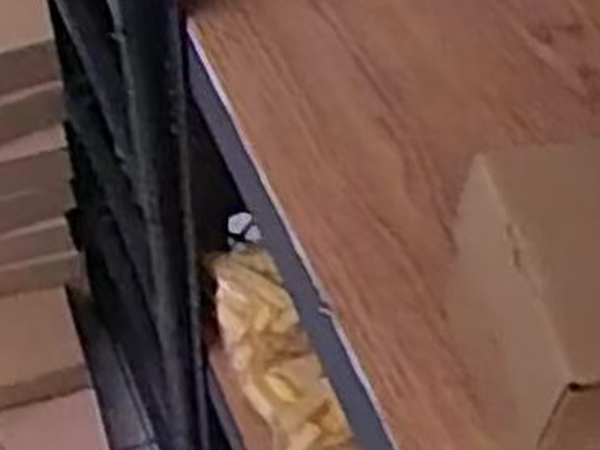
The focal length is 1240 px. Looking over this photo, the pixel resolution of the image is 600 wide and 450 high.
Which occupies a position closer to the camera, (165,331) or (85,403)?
(165,331)

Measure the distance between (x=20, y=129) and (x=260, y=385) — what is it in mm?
426

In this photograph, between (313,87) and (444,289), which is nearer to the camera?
(444,289)

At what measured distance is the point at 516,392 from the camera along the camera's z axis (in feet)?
1.526

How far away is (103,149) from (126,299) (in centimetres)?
24.7

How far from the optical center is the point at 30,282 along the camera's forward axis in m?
1.344

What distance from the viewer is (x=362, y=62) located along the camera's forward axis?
2.205 ft

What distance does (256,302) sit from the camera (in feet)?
2.865

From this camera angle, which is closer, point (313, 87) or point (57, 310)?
point (313, 87)

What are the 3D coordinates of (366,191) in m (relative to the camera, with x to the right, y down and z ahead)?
(0.033, -0.017, 0.619)

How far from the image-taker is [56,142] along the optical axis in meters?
1.187

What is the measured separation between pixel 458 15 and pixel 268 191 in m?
0.169

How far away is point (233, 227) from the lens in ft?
3.018

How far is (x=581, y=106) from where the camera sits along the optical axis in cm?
65.3

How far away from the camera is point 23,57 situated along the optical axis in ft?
3.699

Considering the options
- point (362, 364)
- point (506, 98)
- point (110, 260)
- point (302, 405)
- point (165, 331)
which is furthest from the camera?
point (110, 260)

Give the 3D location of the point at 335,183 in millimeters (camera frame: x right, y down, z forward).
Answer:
(18, -21, 622)

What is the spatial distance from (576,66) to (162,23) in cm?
23.6

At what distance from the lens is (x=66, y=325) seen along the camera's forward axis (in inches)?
54.69

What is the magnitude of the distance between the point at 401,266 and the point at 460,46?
0.157 meters

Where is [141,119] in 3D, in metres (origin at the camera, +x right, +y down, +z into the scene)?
(-0.107, -0.071, 0.848)

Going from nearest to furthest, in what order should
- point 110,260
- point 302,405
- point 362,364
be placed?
point 362,364, point 302,405, point 110,260

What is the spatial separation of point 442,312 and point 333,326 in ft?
0.167
